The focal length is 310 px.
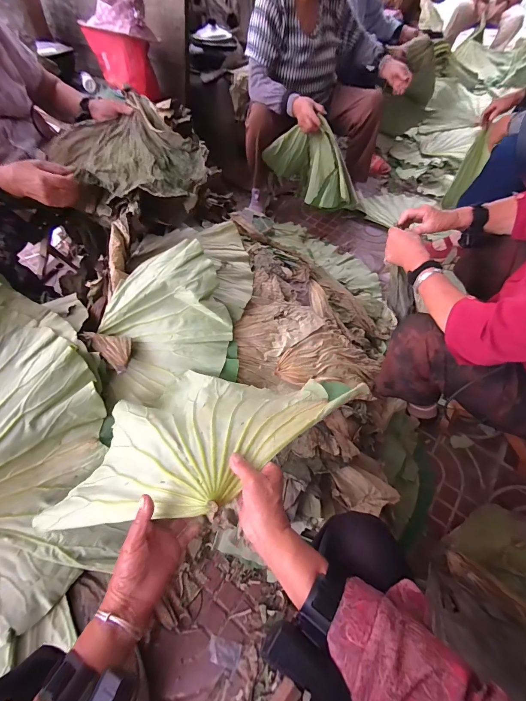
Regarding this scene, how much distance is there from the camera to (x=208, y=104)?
4.714ft

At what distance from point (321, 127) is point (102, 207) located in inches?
31.24

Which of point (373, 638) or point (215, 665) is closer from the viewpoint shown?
point (373, 638)

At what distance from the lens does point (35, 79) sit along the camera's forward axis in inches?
32.46

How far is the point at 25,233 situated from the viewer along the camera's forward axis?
2.976ft

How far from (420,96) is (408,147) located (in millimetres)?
284

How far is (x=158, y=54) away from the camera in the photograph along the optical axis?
122.7 cm

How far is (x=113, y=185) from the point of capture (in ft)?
2.306

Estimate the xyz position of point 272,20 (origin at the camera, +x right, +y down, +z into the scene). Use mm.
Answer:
(32, -1153, 1068)

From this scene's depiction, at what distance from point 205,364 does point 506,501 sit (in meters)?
0.850

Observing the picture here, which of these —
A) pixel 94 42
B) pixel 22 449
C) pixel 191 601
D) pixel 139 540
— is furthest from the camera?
pixel 94 42

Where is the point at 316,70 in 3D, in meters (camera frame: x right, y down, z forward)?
(0.210, -1.101, 1.202)

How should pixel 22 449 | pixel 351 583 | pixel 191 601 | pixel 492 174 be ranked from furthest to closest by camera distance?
pixel 492 174, pixel 191 601, pixel 22 449, pixel 351 583

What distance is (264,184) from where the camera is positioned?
144.0 centimetres

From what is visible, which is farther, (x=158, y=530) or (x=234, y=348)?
(x=234, y=348)

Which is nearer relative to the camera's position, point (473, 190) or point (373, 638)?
point (373, 638)

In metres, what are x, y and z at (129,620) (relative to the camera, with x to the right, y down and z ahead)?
(-0.143, 0.290, 0.329)

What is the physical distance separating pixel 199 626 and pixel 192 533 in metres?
0.402

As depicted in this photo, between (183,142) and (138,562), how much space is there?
840 mm

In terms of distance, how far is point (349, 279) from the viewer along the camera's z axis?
124.6 cm

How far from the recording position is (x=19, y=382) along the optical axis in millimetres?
582

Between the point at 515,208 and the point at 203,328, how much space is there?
2.519ft

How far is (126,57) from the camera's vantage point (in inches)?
45.00
